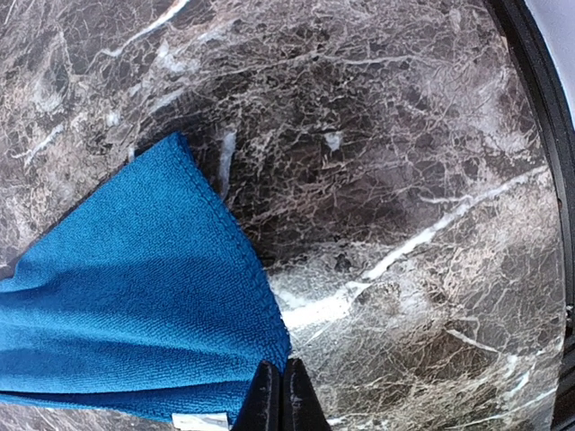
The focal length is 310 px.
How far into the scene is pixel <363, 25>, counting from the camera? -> Its depth is about 0.113 m.
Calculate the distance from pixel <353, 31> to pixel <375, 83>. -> approx 0.025 m
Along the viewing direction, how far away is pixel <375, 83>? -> Maybe 0.119 m.
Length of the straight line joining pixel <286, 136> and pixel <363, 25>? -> They're about 0.062 m apart.
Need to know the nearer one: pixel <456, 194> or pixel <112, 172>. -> Pixel <456, 194>, I think.
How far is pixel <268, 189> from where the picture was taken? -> Maybe 0.135 m.
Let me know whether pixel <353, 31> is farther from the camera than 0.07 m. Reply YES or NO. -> YES
